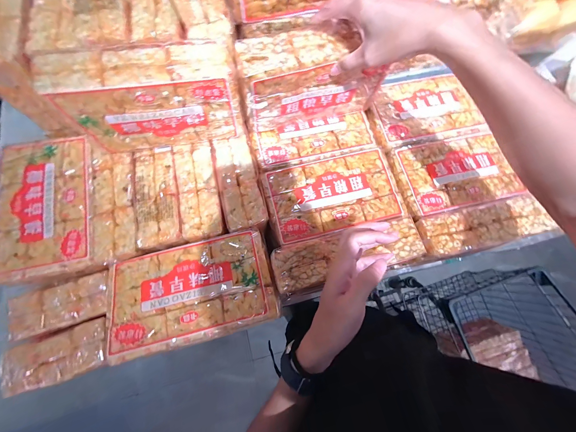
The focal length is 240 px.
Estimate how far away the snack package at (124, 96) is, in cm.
36.6
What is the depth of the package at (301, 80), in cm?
40.3
